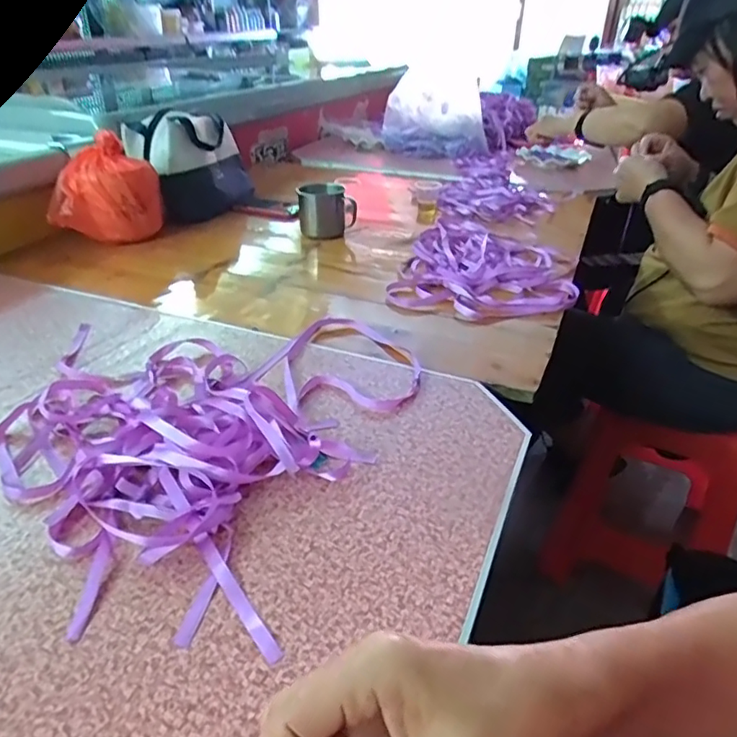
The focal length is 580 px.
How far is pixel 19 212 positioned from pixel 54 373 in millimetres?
471

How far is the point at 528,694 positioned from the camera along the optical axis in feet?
0.720

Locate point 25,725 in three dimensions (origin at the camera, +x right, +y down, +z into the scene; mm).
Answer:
(-187, 194, 313)

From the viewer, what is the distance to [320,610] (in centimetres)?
37.6

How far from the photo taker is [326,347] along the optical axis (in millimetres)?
667

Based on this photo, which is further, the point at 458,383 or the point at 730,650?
the point at 458,383

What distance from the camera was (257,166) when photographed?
1.528 metres

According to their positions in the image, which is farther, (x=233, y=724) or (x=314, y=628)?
(x=314, y=628)

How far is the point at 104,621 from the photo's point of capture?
36.7cm

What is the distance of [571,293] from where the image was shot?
0.779 meters

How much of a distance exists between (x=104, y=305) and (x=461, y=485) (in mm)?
527

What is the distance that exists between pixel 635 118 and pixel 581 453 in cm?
75.3

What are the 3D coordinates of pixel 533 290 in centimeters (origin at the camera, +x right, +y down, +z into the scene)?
(22.7, -10.8, 79.3)

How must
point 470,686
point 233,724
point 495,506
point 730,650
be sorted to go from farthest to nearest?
point 495,506
point 233,724
point 730,650
point 470,686

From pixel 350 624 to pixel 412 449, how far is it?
18.0cm

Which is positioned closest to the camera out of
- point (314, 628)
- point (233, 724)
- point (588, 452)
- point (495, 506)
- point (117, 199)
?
point (233, 724)

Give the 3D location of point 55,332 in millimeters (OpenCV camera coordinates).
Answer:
(-372, -42, 684)

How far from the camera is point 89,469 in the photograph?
47.0 cm

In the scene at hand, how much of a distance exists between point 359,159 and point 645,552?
4.083 feet

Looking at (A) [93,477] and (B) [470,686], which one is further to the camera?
(A) [93,477]

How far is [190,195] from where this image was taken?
103.7 cm

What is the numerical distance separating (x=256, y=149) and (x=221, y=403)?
1143mm

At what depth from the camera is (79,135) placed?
1041 mm
